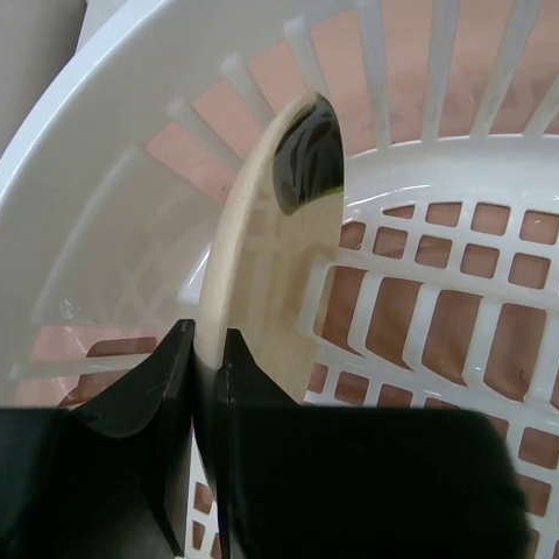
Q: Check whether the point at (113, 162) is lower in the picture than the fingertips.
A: no
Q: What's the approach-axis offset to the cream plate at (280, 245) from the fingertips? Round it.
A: around 0.03 metres
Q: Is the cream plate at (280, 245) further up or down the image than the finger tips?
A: up
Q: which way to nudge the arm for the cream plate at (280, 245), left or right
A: right
